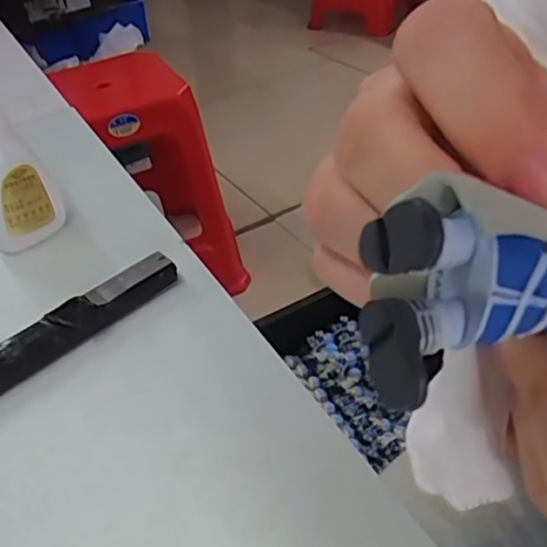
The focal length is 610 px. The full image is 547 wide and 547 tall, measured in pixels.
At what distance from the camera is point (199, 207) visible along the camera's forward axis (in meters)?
1.279

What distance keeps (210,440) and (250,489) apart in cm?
2.1

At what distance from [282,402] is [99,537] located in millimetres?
65

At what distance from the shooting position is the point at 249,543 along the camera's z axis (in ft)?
0.519

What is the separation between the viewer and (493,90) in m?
0.111

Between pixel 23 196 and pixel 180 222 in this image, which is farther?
pixel 180 222

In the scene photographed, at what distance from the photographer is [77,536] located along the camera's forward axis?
16.3 centimetres

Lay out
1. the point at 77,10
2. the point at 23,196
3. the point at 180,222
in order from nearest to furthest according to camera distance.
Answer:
the point at 23,196 → the point at 180,222 → the point at 77,10

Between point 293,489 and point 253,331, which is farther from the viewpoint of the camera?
point 253,331

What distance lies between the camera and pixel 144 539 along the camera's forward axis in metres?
0.161

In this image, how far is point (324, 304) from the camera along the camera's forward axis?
3.753 feet

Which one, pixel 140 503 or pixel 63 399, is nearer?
pixel 140 503

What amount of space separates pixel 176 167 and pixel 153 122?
12.2 centimetres

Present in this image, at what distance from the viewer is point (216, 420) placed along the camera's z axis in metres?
0.190

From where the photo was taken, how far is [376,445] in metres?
1.002

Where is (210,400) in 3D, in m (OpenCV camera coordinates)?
(-0.021, 0.041, 0.196)

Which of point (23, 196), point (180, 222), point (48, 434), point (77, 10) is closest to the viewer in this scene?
point (48, 434)

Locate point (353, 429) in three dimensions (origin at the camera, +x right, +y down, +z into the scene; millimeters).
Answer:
(133, 262, 1039)

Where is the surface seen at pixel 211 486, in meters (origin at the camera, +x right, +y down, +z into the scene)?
(-0.018, 0.060, 0.171)

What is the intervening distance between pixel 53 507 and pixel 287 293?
47.20 inches

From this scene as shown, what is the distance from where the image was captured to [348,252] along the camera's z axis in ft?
0.445

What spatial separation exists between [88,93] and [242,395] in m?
1.063
